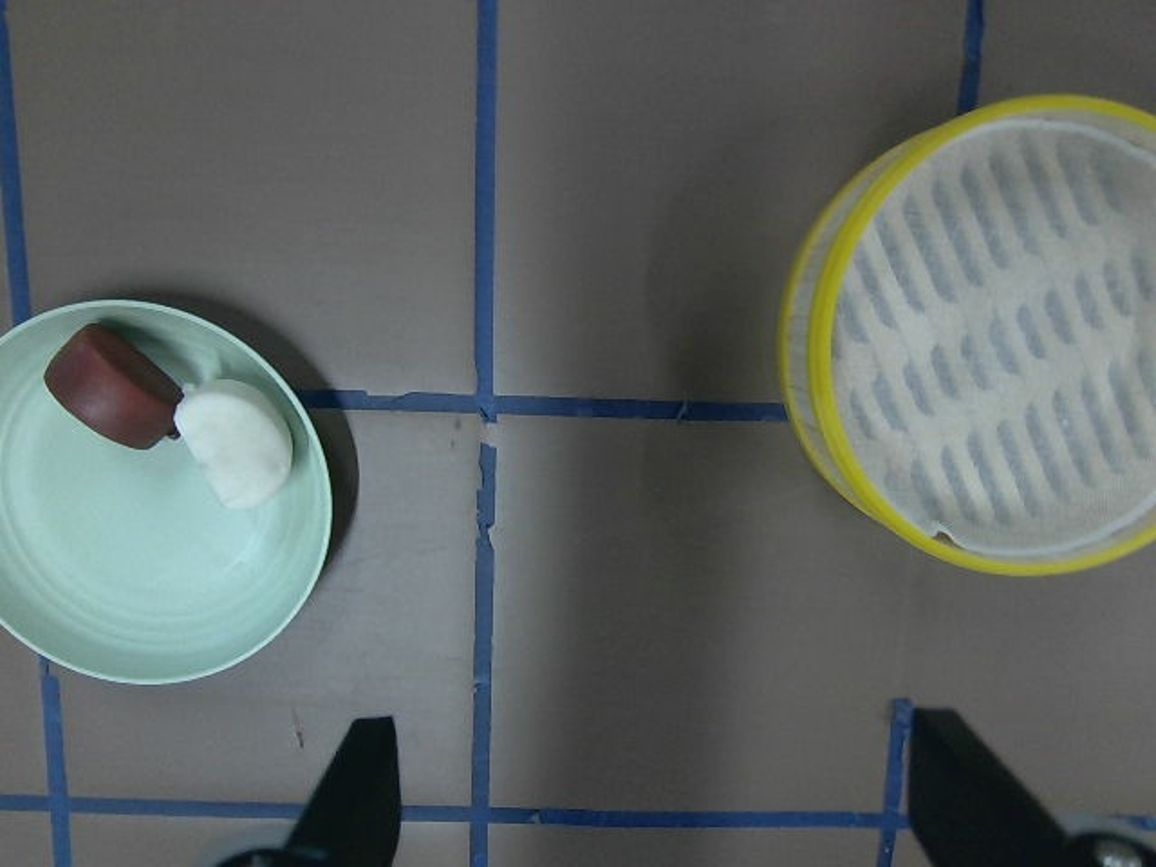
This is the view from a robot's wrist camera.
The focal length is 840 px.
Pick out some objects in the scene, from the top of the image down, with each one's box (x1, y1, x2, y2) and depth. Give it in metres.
yellow rimmed white basket: [778, 96, 1156, 574], 0.423 m
light green plate: [0, 302, 332, 683], 0.458 m

